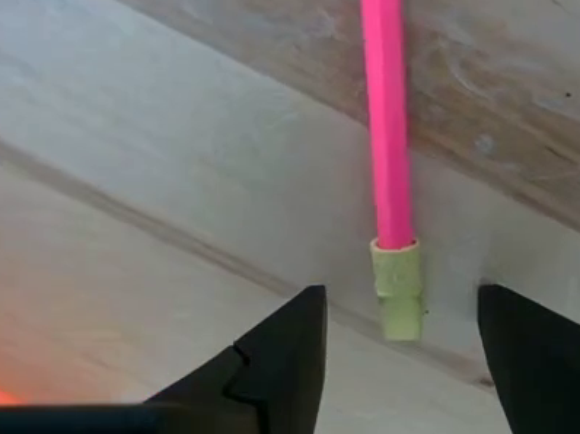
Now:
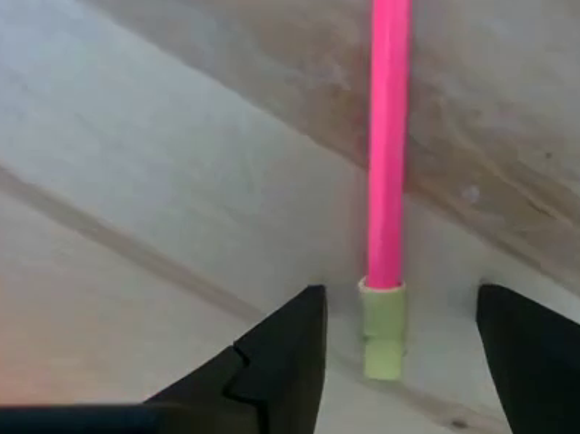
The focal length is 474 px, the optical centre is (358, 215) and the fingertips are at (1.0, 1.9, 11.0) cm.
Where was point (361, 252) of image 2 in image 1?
[371, 211]
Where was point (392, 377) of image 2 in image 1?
[412, 338]
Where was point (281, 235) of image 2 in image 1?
[289, 199]
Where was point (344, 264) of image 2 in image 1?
[357, 226]
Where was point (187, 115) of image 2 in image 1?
[184, 85]
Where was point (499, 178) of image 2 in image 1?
[513, 124]
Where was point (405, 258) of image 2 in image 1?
[417, 215]
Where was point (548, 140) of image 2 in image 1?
[566, 79]
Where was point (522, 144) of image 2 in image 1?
[536, 86]
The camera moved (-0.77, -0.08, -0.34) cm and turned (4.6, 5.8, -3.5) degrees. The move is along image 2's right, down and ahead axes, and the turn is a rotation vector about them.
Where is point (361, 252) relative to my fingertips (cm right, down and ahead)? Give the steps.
Same point in image 1: (371, 211)
Lens distortion: small
Corrected for the turn = (371, 211) rotated by (-4.6, -5.8, 3.5) degrees = (322, 248)
Parallax in x = 322 - 361 = -39 px
Pixels from centre = 322 - 358 = -36 px
Depth = (focal length * move right - pixels from centre * move ahead) / parallax = (474 * (-0.77) - (-36) * (-0.34)) / (-39) = (-364.98 - 12.24) / (-39) = -377.22 / (-39) = 9.7 cm
Right of the camera = (x - centre x) * depth / focal length = (361 - 358) * 9.7 / 474 = 0.1 cm
Down from the camera = (y - centre y) * depth / focal length = (252 - 215) * 9.7 / 474 = 0.8 cm
Offset = (right, down, depth) - fingertips = (0.1, 0.8, 9.7) - (1.0, 1.9, 11.0) = (-0.9, -1.1, -1.3) cm
Between the fingers? maybe
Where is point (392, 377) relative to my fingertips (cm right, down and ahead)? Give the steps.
Same point in image 1: (412, 338)
Lens distortion: small
Corrected for the turn = (412, 338) rotated by (-4.6, -5.8, 3.5) degrees = (356, 380)
Parallax in x = 356 - 392 = -36 px
Pixels from centre = 356 - 358 = -2 px
Depth = (focal length * move right - pixels from centre * move ahead) / parallax = (474 * (-0.77) - (-2) * (-0.34)) / (-36) = (-364.98 - 0.68) / (-36) = -365.66 / (-36) = 10.2 cm
Right of the camera = (x - centre x) * depth / focal length = (392 - 358) * 10.2 / 474 = 0.7 cm
Down from the camera = (y - centre y) * depth / focal length = (377 - 215) * 10.2 / 474 = 3.5 cm
Offset = (right, down, depth) - fingertips = (0.7, 3.5, 10.2) - (1.0, 1.9, 11.0) = (-0.3, 1.6, -0.8) cm
Between the fingers? maybe
